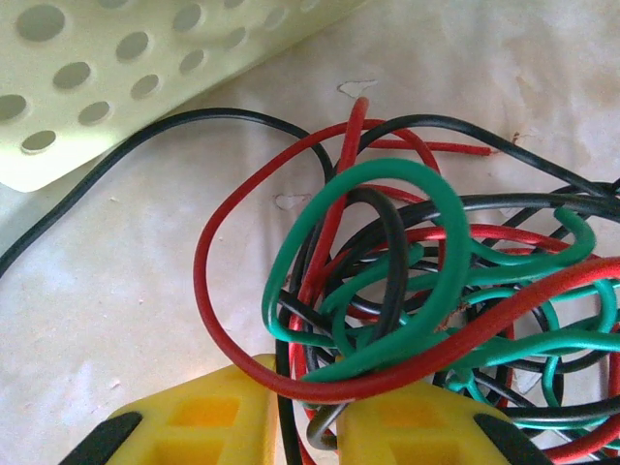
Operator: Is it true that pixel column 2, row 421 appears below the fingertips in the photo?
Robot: yes
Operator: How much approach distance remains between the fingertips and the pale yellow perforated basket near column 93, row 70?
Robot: 0.8 inches
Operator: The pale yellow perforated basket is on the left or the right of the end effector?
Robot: left
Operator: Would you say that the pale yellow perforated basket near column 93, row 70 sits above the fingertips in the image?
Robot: yes
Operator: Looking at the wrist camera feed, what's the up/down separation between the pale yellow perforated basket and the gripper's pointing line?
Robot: 2.7 inches up
